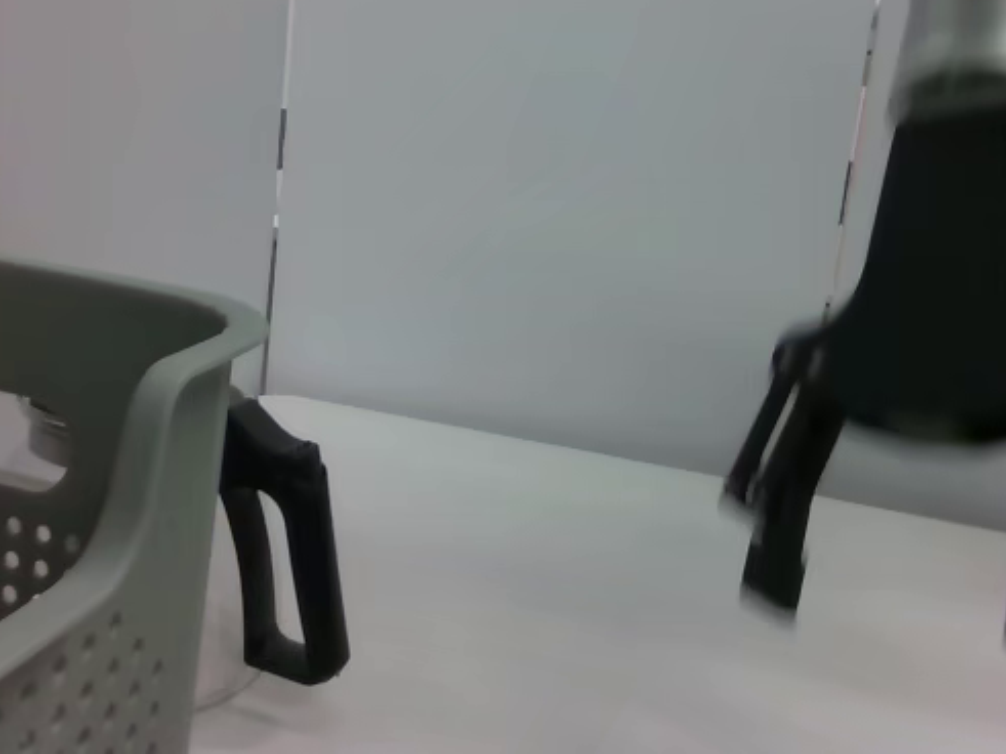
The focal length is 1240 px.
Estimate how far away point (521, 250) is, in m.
0.858
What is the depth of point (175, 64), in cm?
73.7
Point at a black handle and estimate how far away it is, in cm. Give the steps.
Pixel: (267, 462)
Edges: (264, 412), (298, 680)
Size in pixels = sqrt((298 - 264)^2 + (680 - 412)^2) = 270 px
Physical size: about 10.4 cm
Distance = focal length * physical size / size in pixels = 1240 * 10.4 / 270 = 47.8 cm
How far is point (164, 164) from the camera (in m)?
0.739
